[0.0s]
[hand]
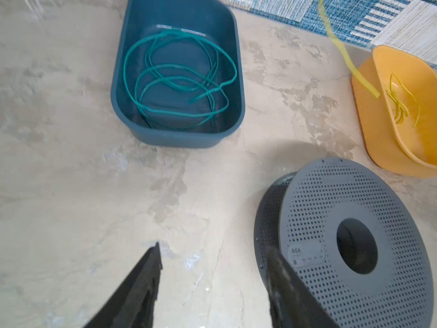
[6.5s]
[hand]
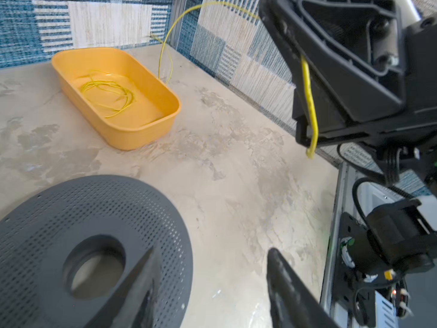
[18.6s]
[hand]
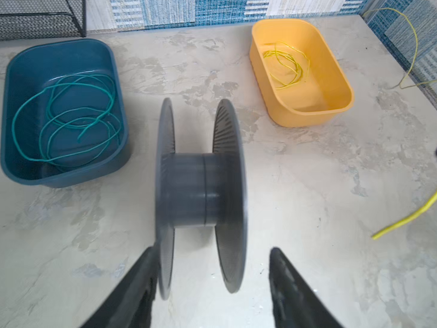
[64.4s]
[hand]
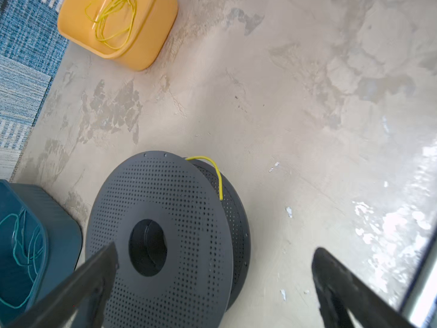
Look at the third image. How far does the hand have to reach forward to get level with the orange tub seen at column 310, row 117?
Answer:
around 11.3 inches
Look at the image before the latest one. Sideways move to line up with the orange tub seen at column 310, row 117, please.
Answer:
right: 7.2 inches
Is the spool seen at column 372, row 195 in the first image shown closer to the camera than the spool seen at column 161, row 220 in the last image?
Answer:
no
